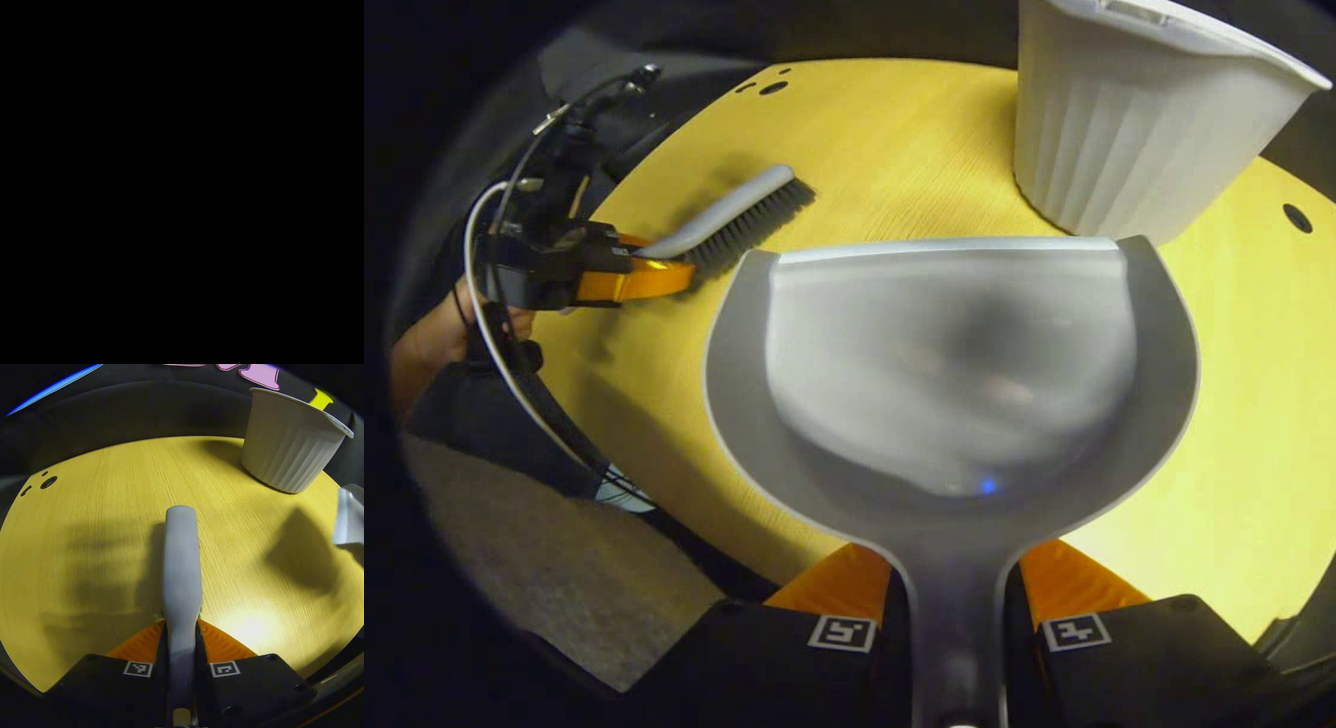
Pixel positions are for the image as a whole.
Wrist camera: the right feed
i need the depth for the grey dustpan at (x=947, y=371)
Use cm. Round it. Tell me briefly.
The grey dustpan at (x=947, y=371) is at a depth of 17cm.
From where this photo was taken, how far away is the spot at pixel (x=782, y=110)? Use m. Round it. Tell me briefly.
Looking through the camera, the spot at pixel (x=782, y=110) is about 0.45m away.
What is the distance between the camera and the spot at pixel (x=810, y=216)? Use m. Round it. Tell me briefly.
The spot at pixel (x=810, y=216) has a depth from the camera of 0.34m.
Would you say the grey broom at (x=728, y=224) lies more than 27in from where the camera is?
no
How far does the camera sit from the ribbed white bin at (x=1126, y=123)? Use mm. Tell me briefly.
The distance from the camera to the ribbed white bin at (x=1126, y=123) is 130mm.
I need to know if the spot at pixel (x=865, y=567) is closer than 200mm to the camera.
yes
